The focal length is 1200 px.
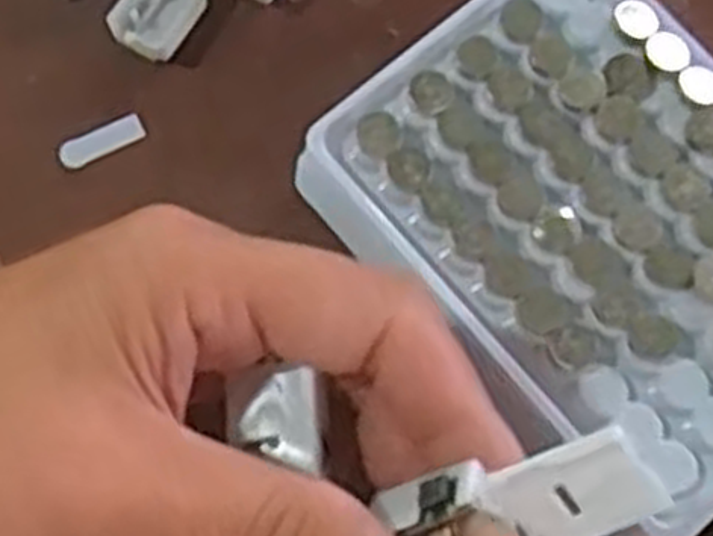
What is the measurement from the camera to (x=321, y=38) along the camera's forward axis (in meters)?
0.339

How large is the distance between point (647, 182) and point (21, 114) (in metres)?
0.168

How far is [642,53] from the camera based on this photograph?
1.006 feet

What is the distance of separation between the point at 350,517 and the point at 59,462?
53mm

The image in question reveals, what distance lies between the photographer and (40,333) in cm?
21.6

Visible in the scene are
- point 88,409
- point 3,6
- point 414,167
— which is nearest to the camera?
point 88,409

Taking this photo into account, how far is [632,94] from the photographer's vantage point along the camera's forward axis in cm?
30.1

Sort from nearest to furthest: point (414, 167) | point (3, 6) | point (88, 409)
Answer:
point (88, 409) < point (414, 167) < point (3, 6)

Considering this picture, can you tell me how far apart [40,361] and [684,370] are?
0.156 meters

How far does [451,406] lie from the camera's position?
0.744ft

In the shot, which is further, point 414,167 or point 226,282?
point 414,167

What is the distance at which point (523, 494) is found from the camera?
0.714 ft

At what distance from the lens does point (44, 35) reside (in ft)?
1.080

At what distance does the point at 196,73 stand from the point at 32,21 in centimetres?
4.8

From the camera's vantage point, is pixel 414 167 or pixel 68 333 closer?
pixel 68 333

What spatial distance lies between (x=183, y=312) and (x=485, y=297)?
0.321 feet

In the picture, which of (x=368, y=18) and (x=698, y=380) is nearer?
(x=698, y=380)

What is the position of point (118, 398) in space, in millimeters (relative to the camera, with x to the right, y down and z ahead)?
(-43, 24, 217)

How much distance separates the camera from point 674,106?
11.99 inches

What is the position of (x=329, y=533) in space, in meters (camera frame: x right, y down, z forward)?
(-0.005, 0.047, 0.217)

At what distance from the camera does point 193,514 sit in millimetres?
216

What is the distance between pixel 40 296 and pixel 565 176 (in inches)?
5.47

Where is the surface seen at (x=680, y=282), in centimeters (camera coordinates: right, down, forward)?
(7.8, 0.3, 29.3)
